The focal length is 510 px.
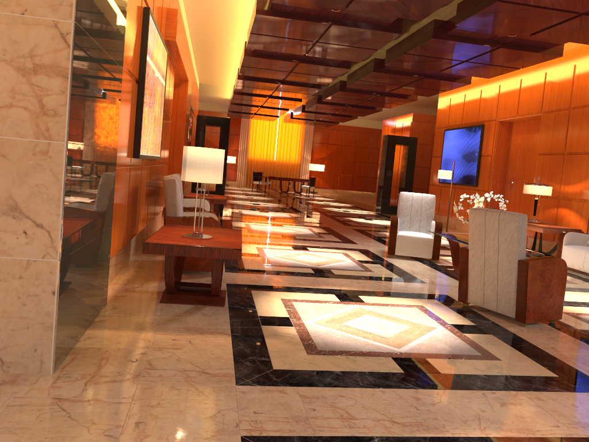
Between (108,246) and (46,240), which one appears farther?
(108,246)

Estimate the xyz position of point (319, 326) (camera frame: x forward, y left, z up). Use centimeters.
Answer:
(385, -19, -95)

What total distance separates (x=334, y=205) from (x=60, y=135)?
15664 millimetres

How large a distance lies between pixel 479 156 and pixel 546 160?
7.87 feet

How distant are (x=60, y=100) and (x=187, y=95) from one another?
7952mm

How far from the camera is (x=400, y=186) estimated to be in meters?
16.6

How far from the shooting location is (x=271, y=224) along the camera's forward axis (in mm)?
10337

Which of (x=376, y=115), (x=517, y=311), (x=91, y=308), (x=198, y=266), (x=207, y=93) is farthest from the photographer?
(x=376, y=115)

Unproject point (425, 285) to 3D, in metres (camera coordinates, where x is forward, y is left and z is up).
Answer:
(5.69, -1.46, -0.95)

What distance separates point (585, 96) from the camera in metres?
8.66

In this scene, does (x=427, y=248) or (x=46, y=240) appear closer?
(x=46, y=240)

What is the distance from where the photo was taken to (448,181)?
13315 millimetres

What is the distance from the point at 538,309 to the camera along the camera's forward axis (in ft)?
14.3

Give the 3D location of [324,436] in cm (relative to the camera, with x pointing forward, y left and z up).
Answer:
(226, -13, -104)

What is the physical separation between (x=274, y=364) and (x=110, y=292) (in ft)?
6.22

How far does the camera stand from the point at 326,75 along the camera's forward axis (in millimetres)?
11285

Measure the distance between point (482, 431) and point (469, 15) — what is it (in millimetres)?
5500

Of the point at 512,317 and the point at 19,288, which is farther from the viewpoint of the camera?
the point at 512,317

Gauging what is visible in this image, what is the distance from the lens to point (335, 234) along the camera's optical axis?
31.7 ft

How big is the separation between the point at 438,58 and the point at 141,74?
5.70 m

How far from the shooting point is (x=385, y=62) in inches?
381

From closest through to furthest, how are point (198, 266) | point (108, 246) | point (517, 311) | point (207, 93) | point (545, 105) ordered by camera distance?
1. point (108, 246)
2. point (517, 311)
3. point (198, 266)
4. point (545, 105)
5. point (207, 93)

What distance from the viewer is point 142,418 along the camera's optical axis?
7.46 feet
